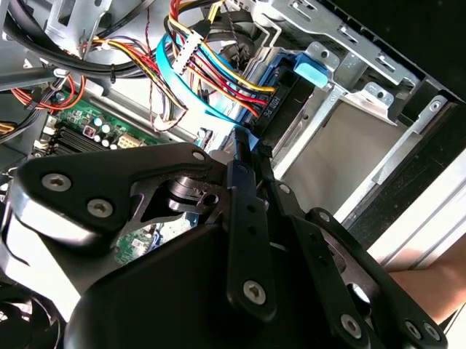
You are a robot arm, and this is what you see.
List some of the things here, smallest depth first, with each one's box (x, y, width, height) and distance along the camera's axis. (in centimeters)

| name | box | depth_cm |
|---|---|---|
| blue flat cable | [156, 34, 82, 90] | 14.3 |
| black cable | [8, 0, 53, 52] | 17.7 |
| black cable | [210, 23, 41, 14] | 21.4 |
| black cable | [214, 9, 39, 14] | 22.3 |
| black cable | [97, 0, 58, 39] | 26.9 |
| green circuit board | [55, 100, 106, 45] | 29.5 |
| green circuit board | [115, 229, 39, 36] | 36.1 |

